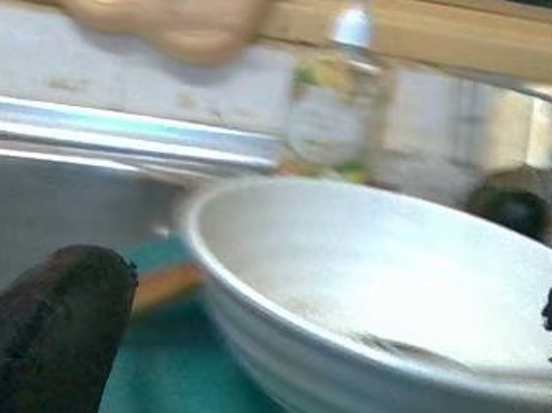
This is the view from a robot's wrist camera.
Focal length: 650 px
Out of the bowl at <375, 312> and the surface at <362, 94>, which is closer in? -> The bowl at <375, 312>
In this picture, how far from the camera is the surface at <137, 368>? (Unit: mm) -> About 223 millimeters
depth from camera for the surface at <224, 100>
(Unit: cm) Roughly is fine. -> About 62 centimeters
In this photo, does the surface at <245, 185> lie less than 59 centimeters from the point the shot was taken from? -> Yes
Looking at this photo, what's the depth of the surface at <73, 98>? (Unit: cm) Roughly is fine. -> About 61 centimeters
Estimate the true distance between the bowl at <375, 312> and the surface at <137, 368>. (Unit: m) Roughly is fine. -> About 0.11 meters
